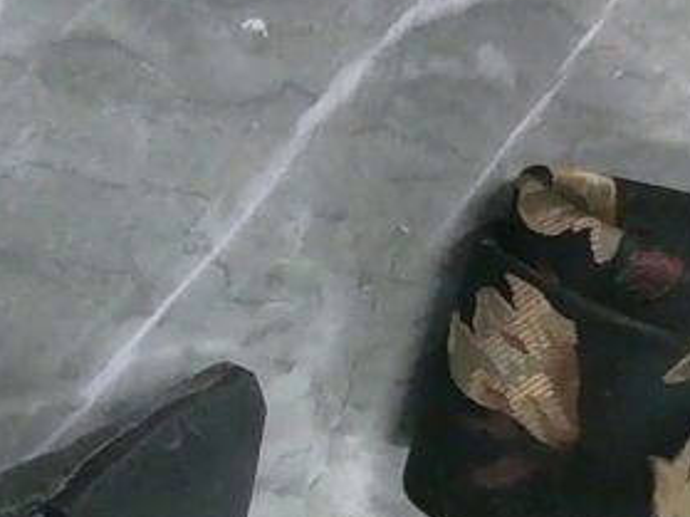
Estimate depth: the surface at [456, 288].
18.3 centimeters.

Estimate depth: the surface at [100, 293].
15.5 centimeters.

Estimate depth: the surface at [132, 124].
15.1 centimeters.

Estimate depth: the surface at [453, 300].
18.4 centimeters.

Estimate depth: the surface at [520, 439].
16.0 centimeters.

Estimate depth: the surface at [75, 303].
15.4 centimeters.

